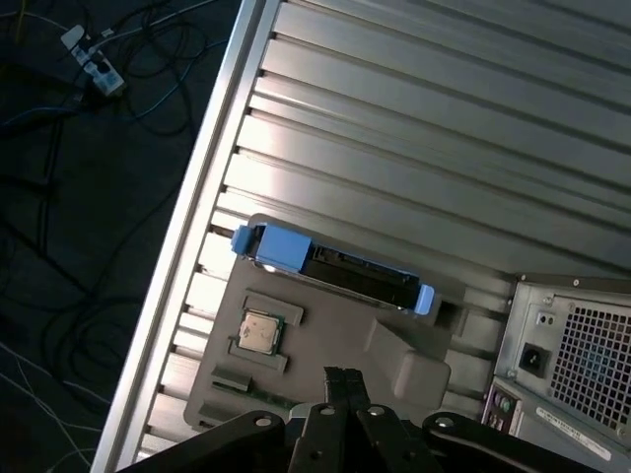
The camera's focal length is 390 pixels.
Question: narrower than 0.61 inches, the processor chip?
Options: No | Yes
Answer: No

